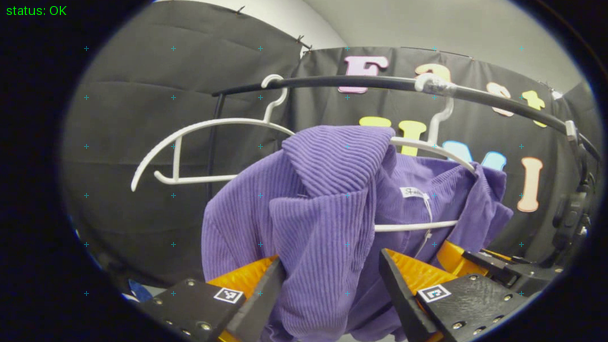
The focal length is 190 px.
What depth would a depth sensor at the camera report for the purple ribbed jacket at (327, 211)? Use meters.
Roughly 0.11 m.
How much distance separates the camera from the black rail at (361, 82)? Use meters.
About 0.21 m.
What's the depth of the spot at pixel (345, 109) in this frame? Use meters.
Estimated at 0.97 m.
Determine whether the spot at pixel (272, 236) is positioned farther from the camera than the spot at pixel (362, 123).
no
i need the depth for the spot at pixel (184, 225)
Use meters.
Looks like 0.81 m.
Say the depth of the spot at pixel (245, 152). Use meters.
1.02 m.
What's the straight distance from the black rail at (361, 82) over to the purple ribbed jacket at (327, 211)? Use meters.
I get 0.20 m.
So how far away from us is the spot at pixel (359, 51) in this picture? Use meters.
It's about 0.95 m away.
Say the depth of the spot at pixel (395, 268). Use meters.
About 0.10 m.
